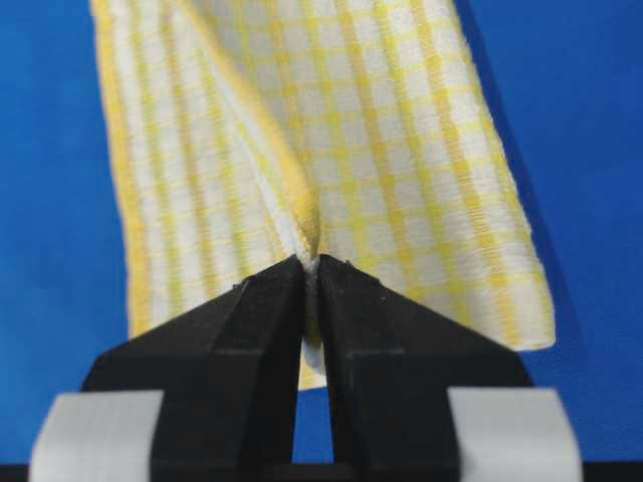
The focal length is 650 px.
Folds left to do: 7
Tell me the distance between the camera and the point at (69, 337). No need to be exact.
233 millimetres
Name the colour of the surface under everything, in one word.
Blue
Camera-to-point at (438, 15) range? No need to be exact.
234 millimetres
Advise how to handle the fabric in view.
Pinch it gently and lift slowly.
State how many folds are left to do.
7 folds
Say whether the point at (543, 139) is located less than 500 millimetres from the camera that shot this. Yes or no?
yes
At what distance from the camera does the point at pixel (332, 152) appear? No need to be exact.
230 millimetres
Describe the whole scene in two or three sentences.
A white and yellow checked cloth lies on a plain blue surface. A black gripper with pale grey parts at its sides reaches in from the bottom of the view and pinches a fold of the cloth between its fingers.
